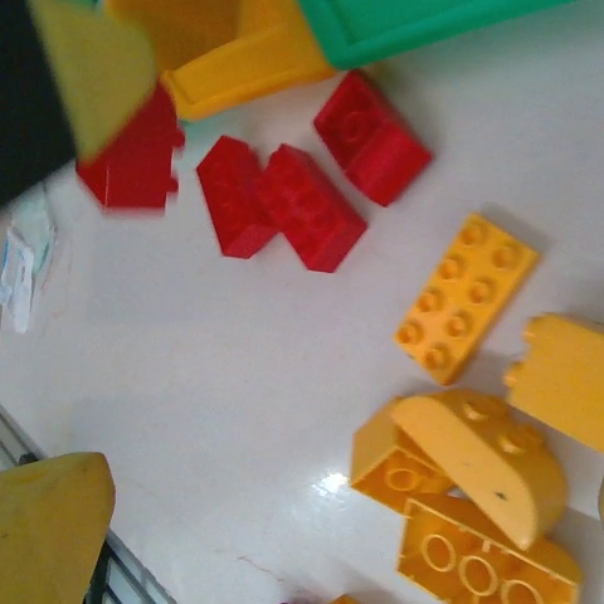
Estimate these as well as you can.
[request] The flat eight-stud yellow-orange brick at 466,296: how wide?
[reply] ~31 millimeters
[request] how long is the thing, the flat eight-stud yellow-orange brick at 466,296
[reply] ~61 millimeters
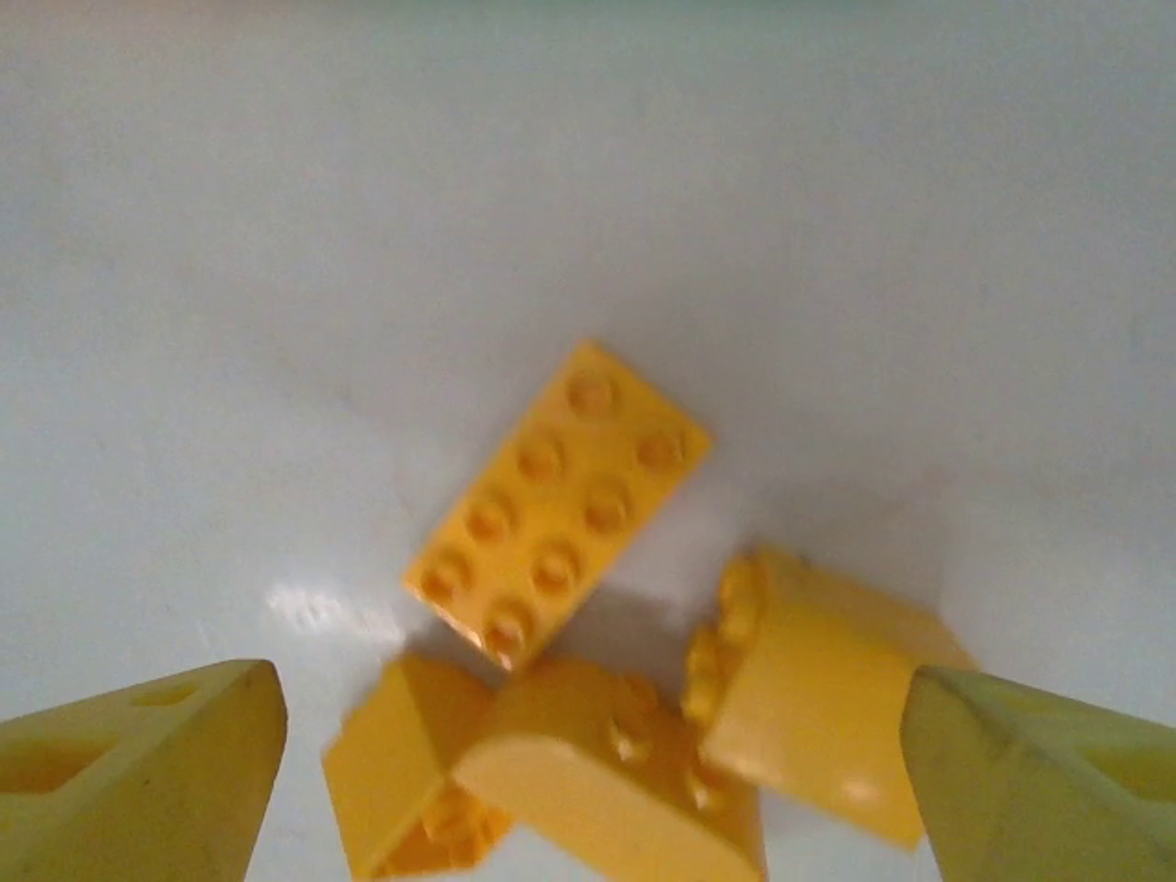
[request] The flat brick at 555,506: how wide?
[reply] ~31 millimeters
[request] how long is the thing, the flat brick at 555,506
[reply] ~63 millimeters
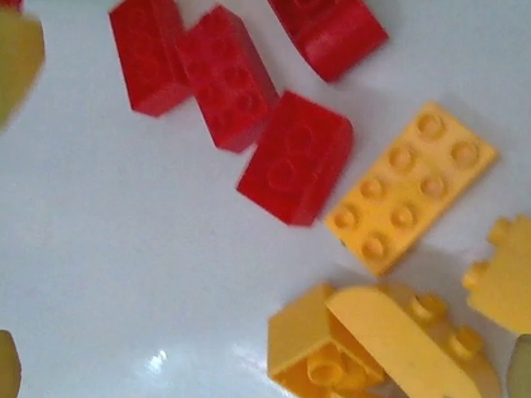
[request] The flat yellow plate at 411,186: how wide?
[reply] ~32 millimeters
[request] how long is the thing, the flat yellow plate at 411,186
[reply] ~62 millimeters
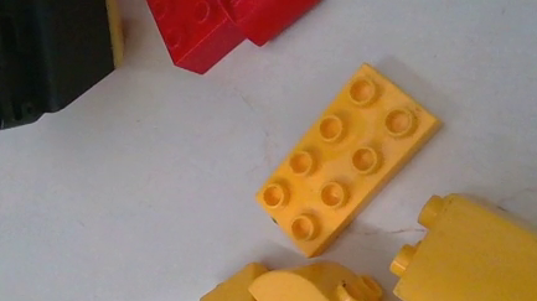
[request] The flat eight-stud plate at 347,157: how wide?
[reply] ~32 millimeters
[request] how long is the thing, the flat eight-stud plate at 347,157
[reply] ~63 millimeters
